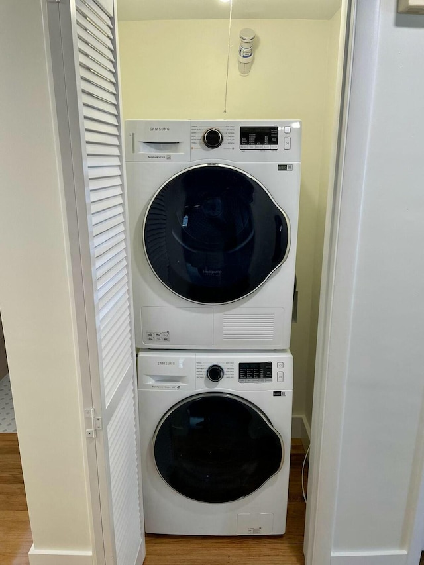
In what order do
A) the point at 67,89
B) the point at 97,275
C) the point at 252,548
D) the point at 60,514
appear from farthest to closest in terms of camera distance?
the point at 252,548
the point at 60,514
the point at 97,275
the point at 67,89

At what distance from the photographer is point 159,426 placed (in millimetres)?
1666

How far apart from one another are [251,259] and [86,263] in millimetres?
670

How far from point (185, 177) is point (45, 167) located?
54 cm

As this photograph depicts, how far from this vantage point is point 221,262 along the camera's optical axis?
5.12ft

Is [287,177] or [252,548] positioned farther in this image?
[252,548]

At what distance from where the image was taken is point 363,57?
119 centimetres

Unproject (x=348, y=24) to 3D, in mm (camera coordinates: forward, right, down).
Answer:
(1188, 379, -717)

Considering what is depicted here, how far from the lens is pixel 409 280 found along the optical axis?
136cm

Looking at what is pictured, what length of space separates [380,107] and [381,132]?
0.23ft

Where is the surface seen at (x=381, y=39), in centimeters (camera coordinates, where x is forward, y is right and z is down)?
(118, 47, -67)

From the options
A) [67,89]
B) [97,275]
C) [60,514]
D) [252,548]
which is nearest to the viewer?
[67,89]

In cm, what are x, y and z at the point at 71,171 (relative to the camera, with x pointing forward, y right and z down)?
(101, -33, -26)

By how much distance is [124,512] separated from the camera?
1420 millimetres

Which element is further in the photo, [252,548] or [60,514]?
[252,548]

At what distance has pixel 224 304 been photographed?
5.29 feet

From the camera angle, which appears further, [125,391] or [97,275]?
[125,391]

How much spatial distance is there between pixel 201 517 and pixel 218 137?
1.51 m

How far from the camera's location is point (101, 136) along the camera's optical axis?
1.17m

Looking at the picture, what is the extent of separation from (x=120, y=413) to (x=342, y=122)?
3.71ft

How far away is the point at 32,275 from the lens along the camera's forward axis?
1.18 metres

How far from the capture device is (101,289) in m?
1.18

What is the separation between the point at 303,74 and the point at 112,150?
46.5 inches
